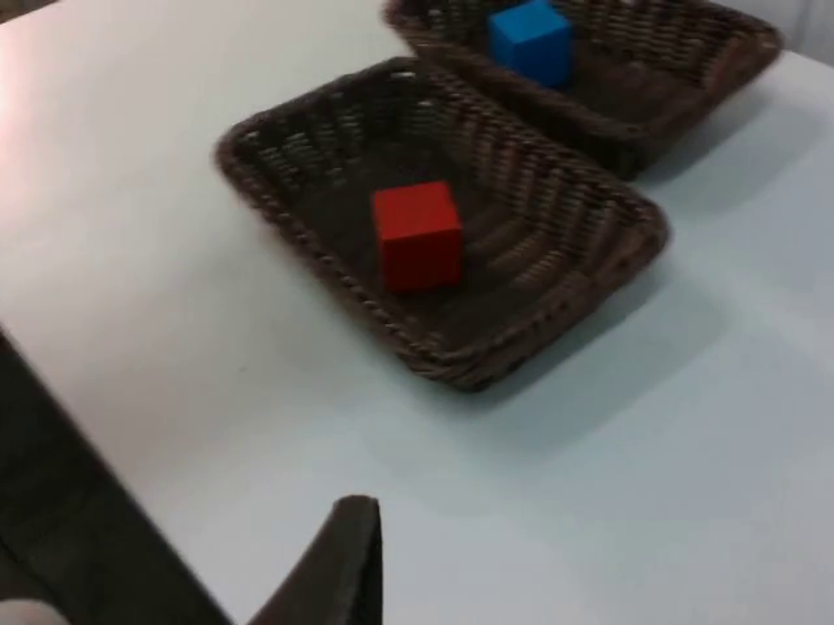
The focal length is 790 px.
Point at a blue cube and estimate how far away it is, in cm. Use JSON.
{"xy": [531, 38], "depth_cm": 63.2}
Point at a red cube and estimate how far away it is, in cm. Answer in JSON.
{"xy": [417, 232], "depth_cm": 49.6}
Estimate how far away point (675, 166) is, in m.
0.622
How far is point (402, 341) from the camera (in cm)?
44.2
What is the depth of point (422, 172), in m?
0.617
